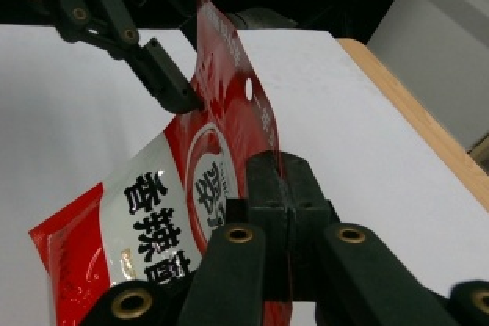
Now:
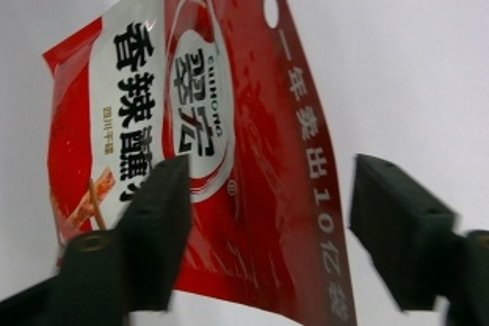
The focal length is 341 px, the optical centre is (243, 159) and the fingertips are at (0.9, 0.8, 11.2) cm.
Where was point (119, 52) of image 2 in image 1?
[131, 200]
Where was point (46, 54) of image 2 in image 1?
[35, 229]
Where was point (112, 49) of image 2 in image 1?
[122, 200]
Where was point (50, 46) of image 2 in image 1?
[40, 221]
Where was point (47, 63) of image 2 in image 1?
[36, 237]
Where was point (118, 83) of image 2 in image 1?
[133, 225]
